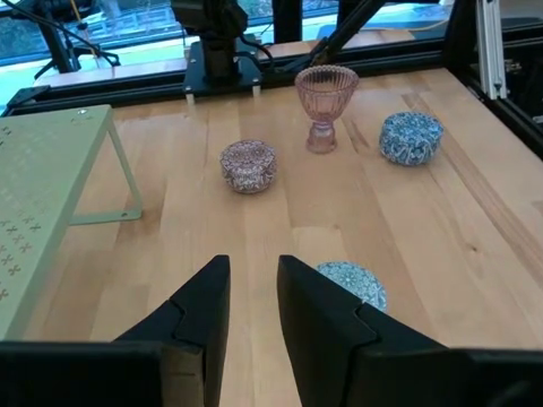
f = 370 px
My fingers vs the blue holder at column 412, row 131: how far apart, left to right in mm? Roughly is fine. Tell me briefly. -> About 208 millimetres to the right.
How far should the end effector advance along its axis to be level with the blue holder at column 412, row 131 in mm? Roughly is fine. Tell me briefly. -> 321 millimetres from the fingertips.
